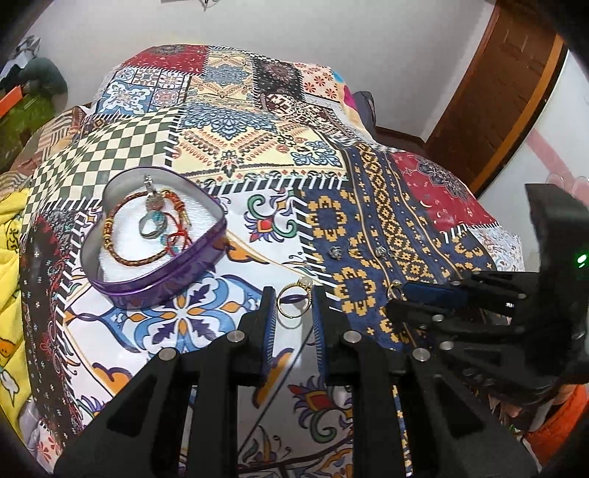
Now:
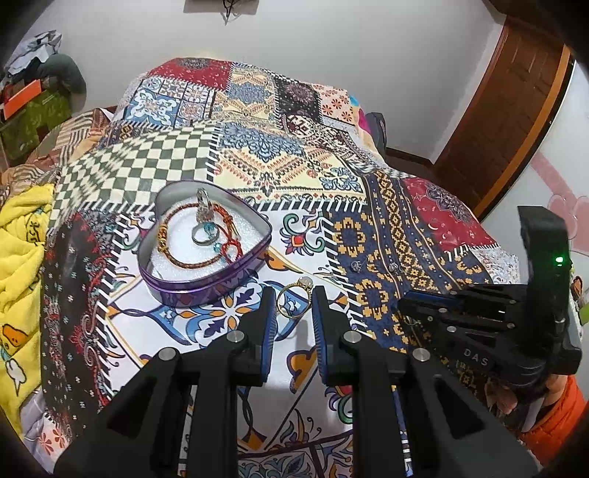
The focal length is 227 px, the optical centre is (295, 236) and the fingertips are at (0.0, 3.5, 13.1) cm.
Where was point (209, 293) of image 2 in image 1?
[160, 292]
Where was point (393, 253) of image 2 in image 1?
[380, 235]
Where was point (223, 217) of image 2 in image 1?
[174, 205]
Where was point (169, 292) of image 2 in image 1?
[114, 294]
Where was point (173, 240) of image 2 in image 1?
[120, 235]
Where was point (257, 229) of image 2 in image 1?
[213, 215]
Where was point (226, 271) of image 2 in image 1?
[171, 266]
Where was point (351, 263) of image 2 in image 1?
[329, 249]
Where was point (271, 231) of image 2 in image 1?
[225, 215]
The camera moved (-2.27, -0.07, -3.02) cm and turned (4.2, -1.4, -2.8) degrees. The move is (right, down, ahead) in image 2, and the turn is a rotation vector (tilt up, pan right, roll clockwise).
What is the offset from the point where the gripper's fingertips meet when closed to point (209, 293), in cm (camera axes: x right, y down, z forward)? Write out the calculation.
Same point in image 1: (160, 292)
Lens distortion: too large to triangulate
Depth ≈ 14.4 cm
Right of the camera ≈ -5.9 cm
Down from the camera ≈ 3.9 cm
Offset = (right, down, depth) - fingertips = (-5.9, 3.9, 14.4) - (0.0, 3.5, 13.1) = (-5.9, 0.4, 1.3) cm
Between the fingers? no
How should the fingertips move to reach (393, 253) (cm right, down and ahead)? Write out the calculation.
Same point in image 1: (380, 235)
Lens distortion: small
Corrected for the turn = (380, 235) rotated by (-4.2, 1.4, 2.8) degrees = (386, 256)
Shift in x = 386 - 393 = -7 px, too small to triangulate
Depth ≈ 24.7 cm
Right of the camera ≈ 11.4 cm
Down from the camera ≈ 1.9 cm
Offset = (right, down, depth) - fingertips = (11.4, 1.9, 24.7) - (0.0, 3.5, 13.1) = (11.4, -1.6, 11.6) cm
Between the fingers? no
